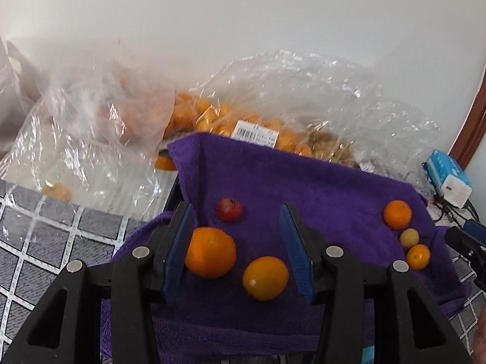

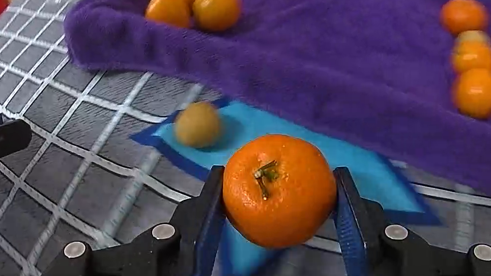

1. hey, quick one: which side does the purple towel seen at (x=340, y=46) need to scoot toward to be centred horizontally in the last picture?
left
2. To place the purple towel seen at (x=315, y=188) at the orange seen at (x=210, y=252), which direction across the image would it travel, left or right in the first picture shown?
left
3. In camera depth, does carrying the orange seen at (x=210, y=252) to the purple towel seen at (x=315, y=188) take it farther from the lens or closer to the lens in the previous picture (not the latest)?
farther
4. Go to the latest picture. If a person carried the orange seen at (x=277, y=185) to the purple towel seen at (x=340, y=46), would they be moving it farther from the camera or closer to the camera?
farther
